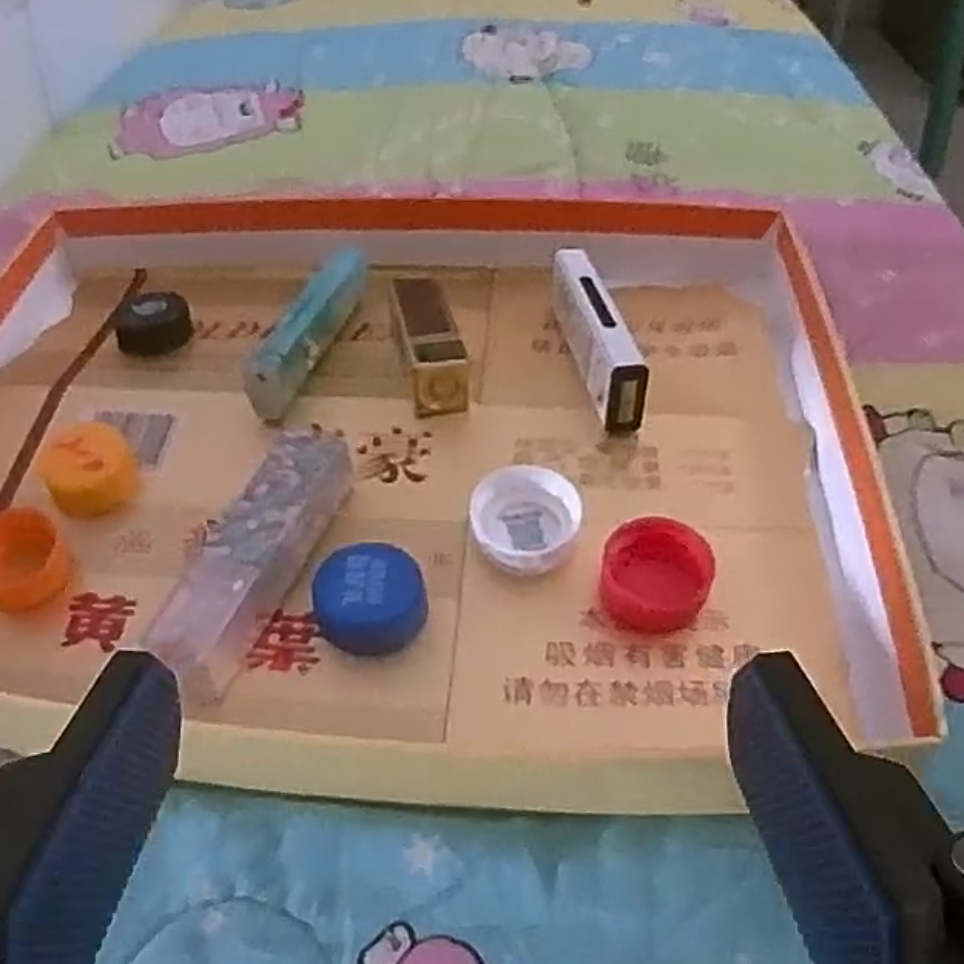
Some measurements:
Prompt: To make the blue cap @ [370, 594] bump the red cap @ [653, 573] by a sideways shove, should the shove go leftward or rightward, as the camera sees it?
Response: Rightward.

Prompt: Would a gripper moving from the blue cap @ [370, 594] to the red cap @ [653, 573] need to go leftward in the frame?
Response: No.

